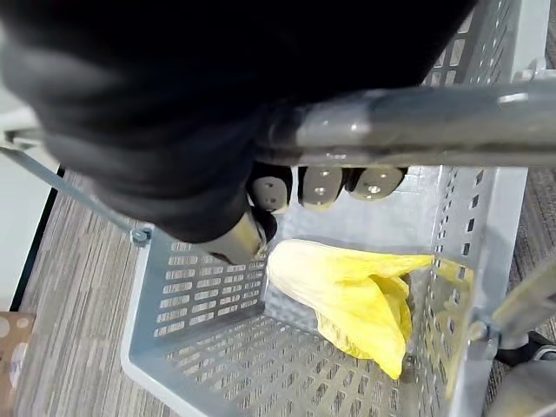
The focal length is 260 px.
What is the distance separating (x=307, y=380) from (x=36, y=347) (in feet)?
4.784

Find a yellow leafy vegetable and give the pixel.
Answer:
(352,294)

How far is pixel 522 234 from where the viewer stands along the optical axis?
44.6 cm

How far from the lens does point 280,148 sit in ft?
0.215

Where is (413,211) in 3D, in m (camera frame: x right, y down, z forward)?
(0.187, -0.009, 0.348)

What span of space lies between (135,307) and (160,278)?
34 millimetres

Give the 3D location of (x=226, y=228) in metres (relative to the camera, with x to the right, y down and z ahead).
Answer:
(-0.014, 0.003, 0.080)

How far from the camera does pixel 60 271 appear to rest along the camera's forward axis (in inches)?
49.32

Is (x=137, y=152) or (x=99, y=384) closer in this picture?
(x=137, y=152)

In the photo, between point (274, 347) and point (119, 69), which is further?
point (274, 347)

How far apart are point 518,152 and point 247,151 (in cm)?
5.3

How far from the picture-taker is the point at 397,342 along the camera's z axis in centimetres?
26.4

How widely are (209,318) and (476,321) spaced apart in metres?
0.282

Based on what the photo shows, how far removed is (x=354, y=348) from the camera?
0.293 meters

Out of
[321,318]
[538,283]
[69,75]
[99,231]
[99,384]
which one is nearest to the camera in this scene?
[69,75]

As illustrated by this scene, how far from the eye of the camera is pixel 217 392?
0.236 meters

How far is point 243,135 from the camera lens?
59 millimetres

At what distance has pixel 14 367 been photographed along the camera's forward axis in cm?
119.1
